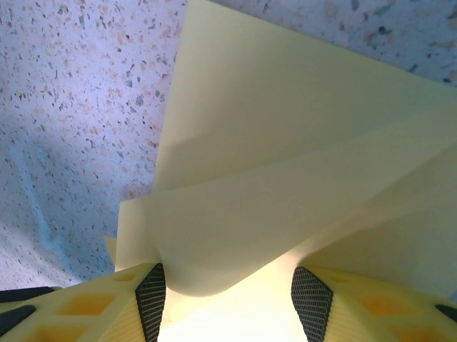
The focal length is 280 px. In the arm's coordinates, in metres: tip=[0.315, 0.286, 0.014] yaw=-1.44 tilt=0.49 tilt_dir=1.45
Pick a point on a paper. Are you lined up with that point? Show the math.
Paper: pixel (294, 135)
Spot straight below the gripper: (240, 268)
Gap right in the image ≈ 0.015 m
Gap up in the image ≈ 0.048 m
Image right, in the arm's axes = (cos(yaw), sin(yaw)) = (cos(-1.44), sin(-1.44)) = (0.130, -0.991)
Image up, in the arm's axes = (-sin(yaw), cos(yaw)) = (0.991, 0.130)
Move = gap right · image right + gap up · image up = 0.015 · (0.130, -0.991) + 0.048 · (0.991, 0.130) = (0.050, -0.009) m
Goal = tip + move = (0.315, 0.286) + (0.050, -0.009) = (0.365, 0.277) m
Length of the move = √(0.050² + (-0.009)²) = 0.051 m
Lined up (within 0.02 m)? 0.051 ≥ 0.02, so no
